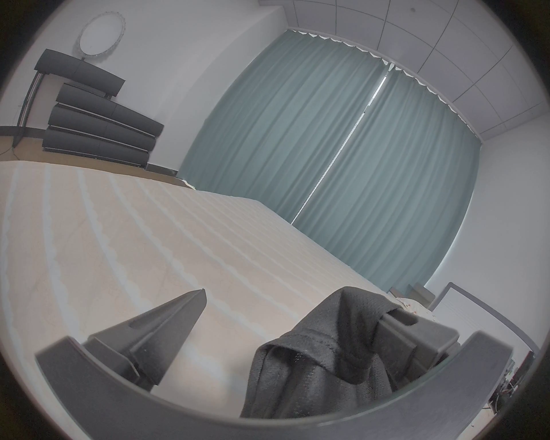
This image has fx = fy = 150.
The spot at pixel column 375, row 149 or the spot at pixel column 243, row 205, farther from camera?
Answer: The farther one is the spot at pixel column 375, row 149.
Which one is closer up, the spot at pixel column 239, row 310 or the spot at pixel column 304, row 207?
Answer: The spot at pixel column 239, row 310 is closer.
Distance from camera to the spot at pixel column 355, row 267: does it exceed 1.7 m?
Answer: No.
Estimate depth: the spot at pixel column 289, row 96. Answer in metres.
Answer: It's roughly 1.36 m from the lens.
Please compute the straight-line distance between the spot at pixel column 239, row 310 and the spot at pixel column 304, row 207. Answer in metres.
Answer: That's roughly 1.30 m.
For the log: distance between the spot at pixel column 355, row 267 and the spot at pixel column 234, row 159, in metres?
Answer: About 1.72 m apart.
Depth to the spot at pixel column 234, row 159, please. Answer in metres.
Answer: The camera is 1.56 m from the spot at pixel column 234, row 159.
